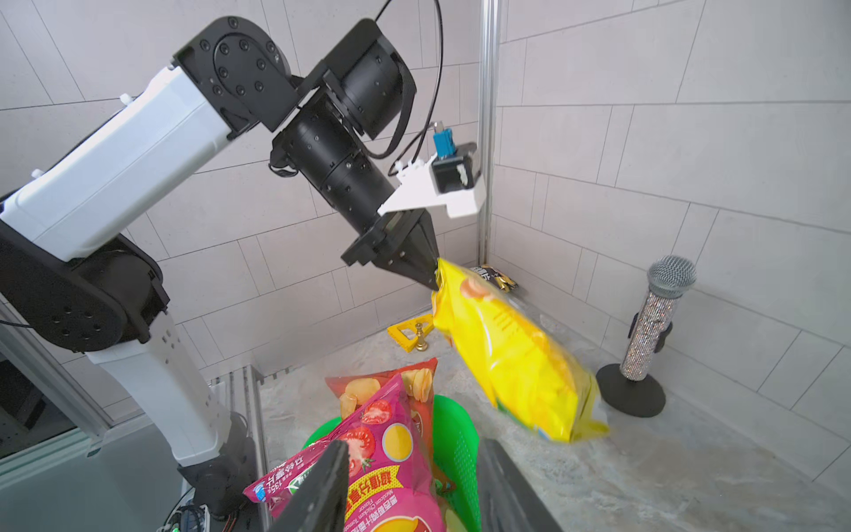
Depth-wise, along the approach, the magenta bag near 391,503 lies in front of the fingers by 5.2 inches.
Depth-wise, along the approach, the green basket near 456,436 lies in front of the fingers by 10.5 inches.
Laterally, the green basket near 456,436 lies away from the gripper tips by 2.7 inches right.
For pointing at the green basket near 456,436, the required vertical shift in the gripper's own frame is down.
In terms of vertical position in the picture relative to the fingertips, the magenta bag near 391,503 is further down.
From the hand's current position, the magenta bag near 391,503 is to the left.
